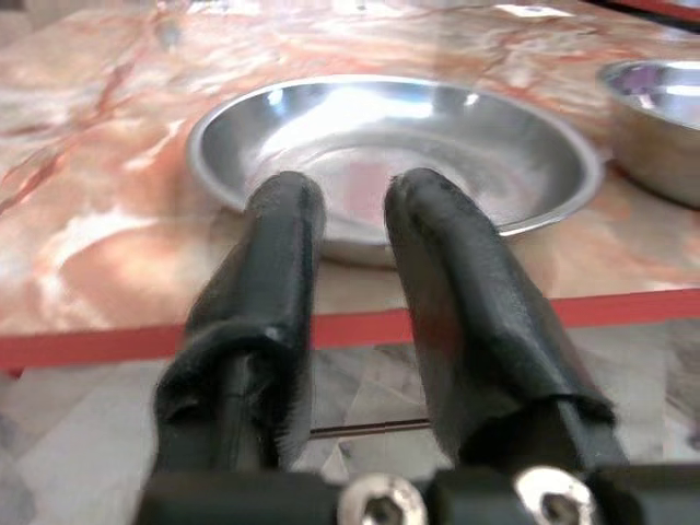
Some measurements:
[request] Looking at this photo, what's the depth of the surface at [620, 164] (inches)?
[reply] 9.4 inches.
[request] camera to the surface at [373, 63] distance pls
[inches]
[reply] 16.7 inches.
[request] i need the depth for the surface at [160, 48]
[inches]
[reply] 17.8 inches.
